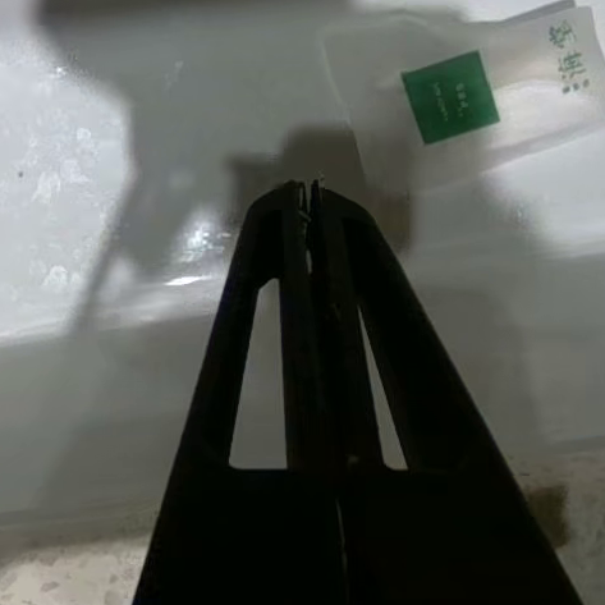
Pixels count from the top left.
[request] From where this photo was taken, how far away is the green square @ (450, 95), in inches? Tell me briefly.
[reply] The camera sees the green square @ (450, 95) at a depth of 12 in.
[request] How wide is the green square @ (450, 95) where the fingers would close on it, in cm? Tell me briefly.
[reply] Side to side, the width of the green square @ (450, 95) is about 3 cm.
